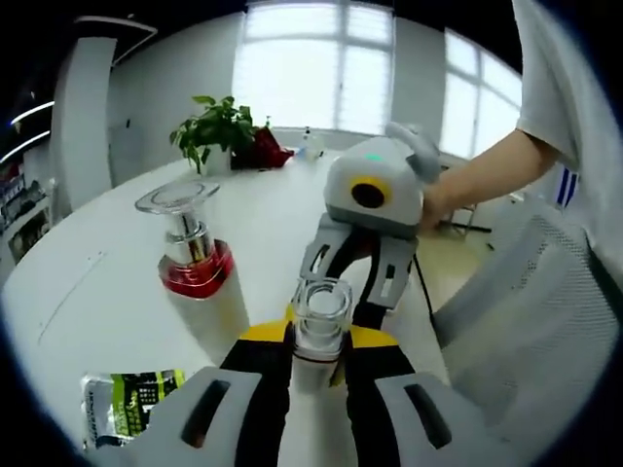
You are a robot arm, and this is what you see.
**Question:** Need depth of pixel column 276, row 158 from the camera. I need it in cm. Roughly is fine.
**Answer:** 87 cm

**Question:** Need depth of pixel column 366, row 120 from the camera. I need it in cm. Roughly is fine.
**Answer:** 200 cm

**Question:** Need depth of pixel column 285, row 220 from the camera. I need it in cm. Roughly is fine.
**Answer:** 43 cm

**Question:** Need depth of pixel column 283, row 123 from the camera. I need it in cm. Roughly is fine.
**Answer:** 204 cm

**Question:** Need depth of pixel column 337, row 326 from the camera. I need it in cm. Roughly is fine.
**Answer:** 10 cm

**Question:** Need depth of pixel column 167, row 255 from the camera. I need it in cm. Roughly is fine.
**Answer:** 8 cm

